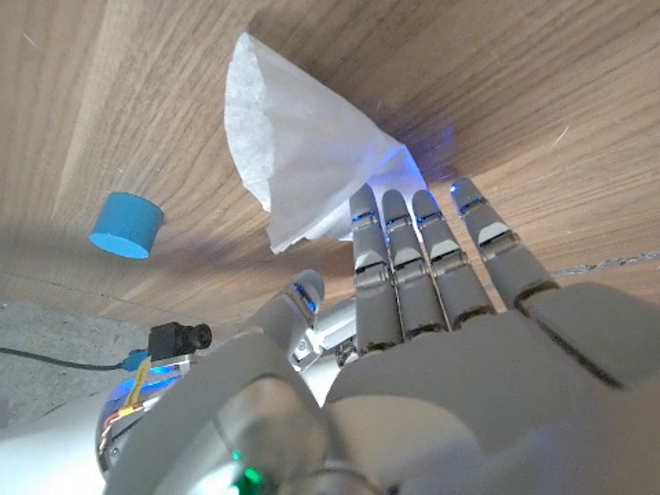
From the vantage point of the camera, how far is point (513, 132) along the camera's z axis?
150 millimetres

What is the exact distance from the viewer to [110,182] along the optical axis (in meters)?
0.233

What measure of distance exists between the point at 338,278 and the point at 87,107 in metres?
0.253

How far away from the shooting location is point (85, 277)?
17.69 inches

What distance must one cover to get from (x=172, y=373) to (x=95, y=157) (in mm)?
143

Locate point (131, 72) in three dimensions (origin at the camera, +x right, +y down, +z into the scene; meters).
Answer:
(-0.087, -0.072, 0.151)

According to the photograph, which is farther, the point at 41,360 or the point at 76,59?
the point at 41,360

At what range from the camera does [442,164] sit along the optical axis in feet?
0.575

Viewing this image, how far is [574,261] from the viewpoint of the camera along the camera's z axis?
258mm

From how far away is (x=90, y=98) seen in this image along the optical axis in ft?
0.550

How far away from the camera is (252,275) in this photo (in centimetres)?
37.9

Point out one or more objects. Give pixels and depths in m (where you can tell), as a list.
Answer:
- cap (124, 224): 0.233 m
- filter (297, 145)

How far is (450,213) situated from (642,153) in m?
0.107

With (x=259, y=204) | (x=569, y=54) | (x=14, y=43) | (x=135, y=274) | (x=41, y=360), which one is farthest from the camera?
(x=41, y=360)

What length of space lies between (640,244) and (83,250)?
0.527 metres

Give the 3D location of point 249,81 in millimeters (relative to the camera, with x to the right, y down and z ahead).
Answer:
(-32, -62, 132)

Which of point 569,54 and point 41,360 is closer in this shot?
point 569,54

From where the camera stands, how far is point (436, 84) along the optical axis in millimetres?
134
